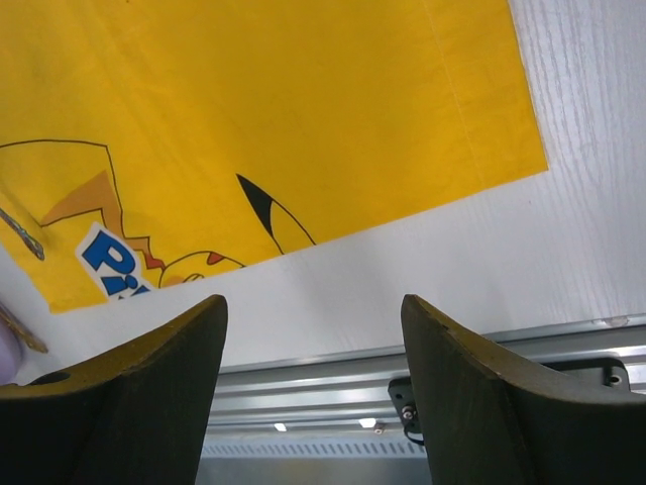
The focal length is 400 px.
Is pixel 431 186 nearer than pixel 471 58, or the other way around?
pixel 471 58

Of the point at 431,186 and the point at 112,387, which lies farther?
the point at 431,186

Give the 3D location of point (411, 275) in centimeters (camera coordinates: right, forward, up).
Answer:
(7.4, 33.2, -2.5)

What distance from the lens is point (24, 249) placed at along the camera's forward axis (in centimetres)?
45.0

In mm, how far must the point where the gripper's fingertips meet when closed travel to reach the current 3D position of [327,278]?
207

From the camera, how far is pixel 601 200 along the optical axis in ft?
0.866

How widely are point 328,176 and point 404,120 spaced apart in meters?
0.070

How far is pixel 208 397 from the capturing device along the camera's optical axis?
12.2 cm

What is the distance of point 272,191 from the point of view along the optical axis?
1.073 feet

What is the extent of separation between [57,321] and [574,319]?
1.909 feet

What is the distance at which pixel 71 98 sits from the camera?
0.335m

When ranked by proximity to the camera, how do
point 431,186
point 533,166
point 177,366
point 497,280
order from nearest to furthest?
point 177,366 → point 533,166 → point 431,186 → point 497,280

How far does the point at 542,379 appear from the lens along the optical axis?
0.074 meters

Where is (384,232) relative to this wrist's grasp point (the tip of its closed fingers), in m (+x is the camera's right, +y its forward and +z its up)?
(0.053, 0.169, 0.031)

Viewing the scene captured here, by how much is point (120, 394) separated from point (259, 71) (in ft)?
0.857

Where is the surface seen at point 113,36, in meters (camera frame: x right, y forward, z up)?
(-0.160, 0.298, 0.159)

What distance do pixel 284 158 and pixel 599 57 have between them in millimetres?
211

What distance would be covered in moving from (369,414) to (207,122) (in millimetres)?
335

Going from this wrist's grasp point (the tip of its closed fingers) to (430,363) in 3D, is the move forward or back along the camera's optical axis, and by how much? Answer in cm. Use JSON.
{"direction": "back", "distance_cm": 3.6}

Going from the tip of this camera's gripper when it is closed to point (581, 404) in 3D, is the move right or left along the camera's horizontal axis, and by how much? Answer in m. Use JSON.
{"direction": "right", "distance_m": 0.036}

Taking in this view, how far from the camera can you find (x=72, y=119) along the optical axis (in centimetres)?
34.5

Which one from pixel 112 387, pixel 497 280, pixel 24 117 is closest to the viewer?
pixel 112 387

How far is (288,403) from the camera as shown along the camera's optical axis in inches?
18.06

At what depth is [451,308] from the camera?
338mm

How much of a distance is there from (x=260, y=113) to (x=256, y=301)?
0.602ft

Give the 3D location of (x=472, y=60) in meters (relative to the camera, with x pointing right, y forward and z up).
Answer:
(0.093, 0.243, 0.115)

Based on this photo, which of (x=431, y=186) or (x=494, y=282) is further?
(x=494, y=282)
